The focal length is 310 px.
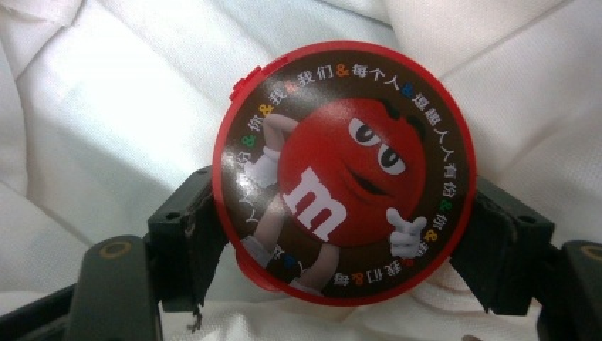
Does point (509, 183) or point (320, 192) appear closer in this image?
point (320, 192)

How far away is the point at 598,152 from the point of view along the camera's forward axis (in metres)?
0.086

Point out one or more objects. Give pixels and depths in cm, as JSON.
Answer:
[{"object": "round red tin", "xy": [344, 174], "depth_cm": 7.9}]

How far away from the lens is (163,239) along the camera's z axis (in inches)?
2.64

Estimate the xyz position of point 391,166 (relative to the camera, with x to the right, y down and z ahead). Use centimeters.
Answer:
(2.3, -0.1, 7.9)

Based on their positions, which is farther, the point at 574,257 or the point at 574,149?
the point at 574,149

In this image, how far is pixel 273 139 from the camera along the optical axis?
7.9 centimetres

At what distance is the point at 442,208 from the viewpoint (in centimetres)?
7.9

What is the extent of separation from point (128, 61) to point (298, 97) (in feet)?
0.352

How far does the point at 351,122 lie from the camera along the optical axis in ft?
0.255

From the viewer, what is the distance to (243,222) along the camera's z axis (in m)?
0.080

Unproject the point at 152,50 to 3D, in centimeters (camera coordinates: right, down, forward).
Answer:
(-6.9, -5.6, 14.3)

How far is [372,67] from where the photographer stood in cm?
7.6

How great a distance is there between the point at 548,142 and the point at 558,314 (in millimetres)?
59

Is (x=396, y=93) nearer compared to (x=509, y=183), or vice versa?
(x=396, y=93)

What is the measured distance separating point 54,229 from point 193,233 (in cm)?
10.5

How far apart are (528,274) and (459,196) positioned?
22 millimetres

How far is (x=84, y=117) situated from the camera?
0.141 meters
